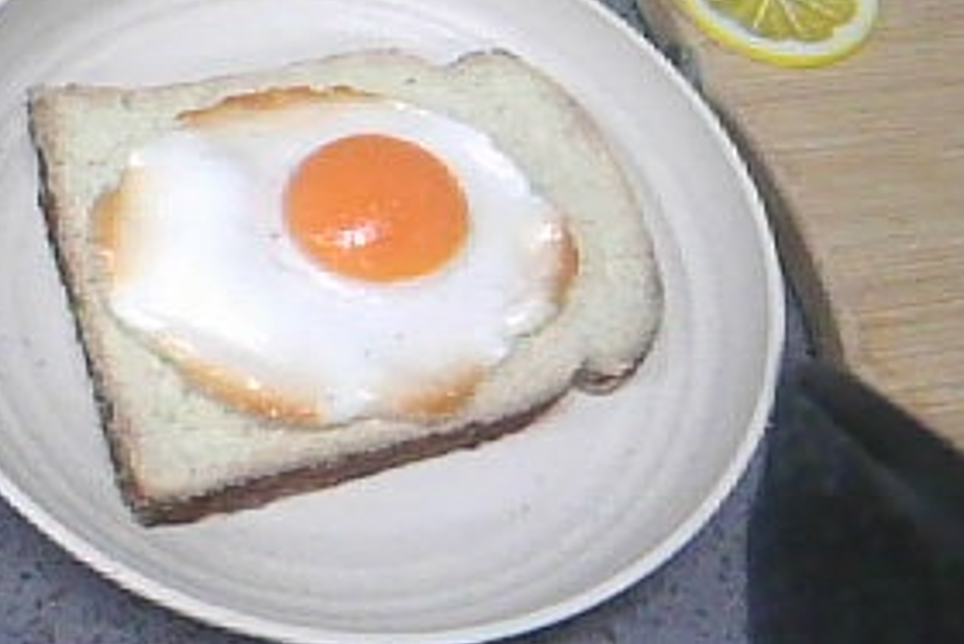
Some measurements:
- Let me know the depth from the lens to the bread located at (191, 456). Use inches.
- approx. 13.3 in
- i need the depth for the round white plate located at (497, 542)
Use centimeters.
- approx. 35.1 cm
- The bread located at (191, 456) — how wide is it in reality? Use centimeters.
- approx. 13.4 cm
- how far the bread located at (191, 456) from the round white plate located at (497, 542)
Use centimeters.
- approx. 6.7 cm
